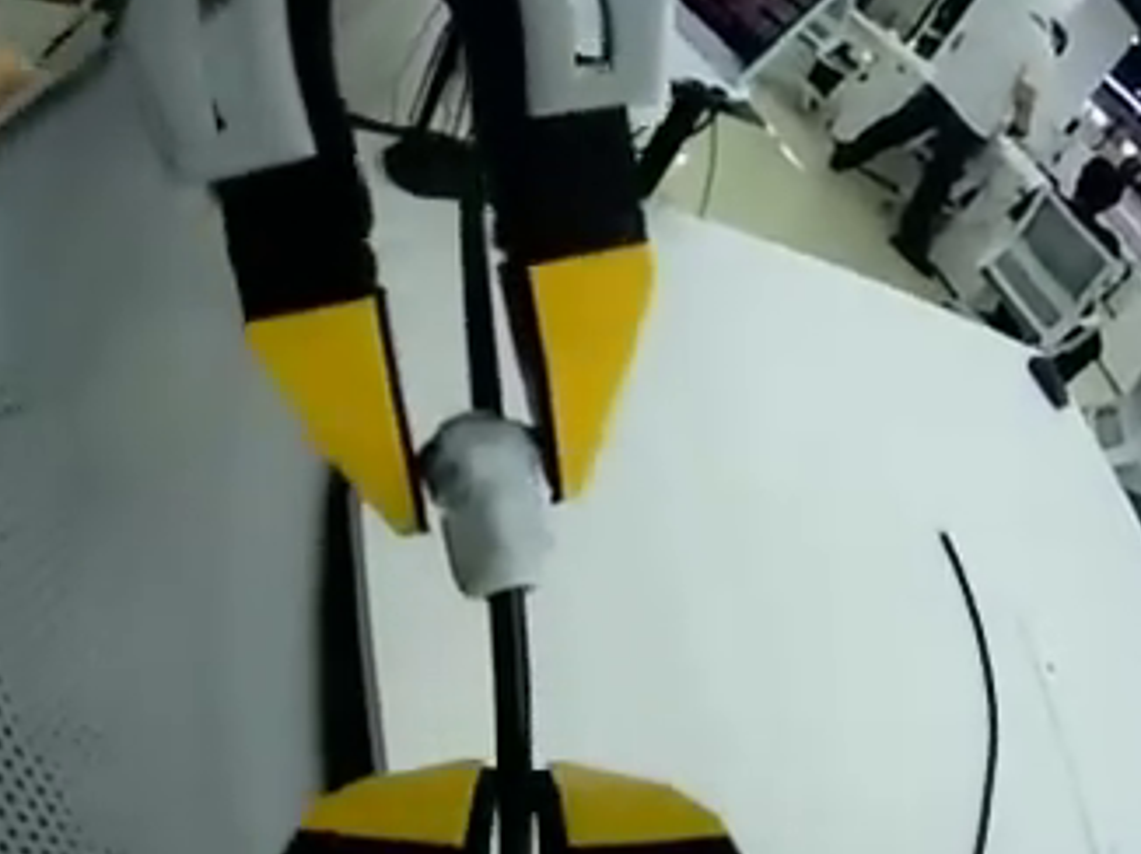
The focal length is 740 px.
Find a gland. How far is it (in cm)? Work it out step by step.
Position in the image: (484, 484)
Endpoints: (463, 413), (519, 590)
Span in the image = √((519 − 463)² + (590 − 413)²) = 186 px
Real span ≈ 3.1 cm
Depth = focal length × real span ÷ span in the image = 740 × 3.1 ÷ 186 = 12.3 cm
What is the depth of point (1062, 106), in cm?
328.8
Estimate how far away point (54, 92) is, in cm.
13.6
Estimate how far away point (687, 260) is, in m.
0.65
